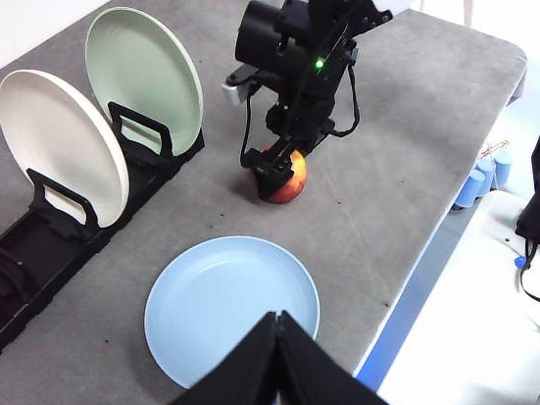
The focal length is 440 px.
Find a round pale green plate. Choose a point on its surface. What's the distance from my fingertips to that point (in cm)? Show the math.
Where the fingertips would meet: at (280, 342), depth ≈ 12.3 cm
Round pale green plate: at (143, 74), depth ≈ 61.1 cm
Ahead = object depth - fingertip depth = 61.1 - 12.3 = 48.8 cm
Right of the fingertips ≈ -18.3 cm
Down from the fingertips ≈ -25.1 cm
Distance = sqrt(ahead^2 + right^2 + down^2) = sqrt(48.8^2 + (-18.3)^2 + (-25.1)^2) = 57.8 cm
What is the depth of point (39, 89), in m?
0.502
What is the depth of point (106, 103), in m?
0.653
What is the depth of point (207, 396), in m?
0.084
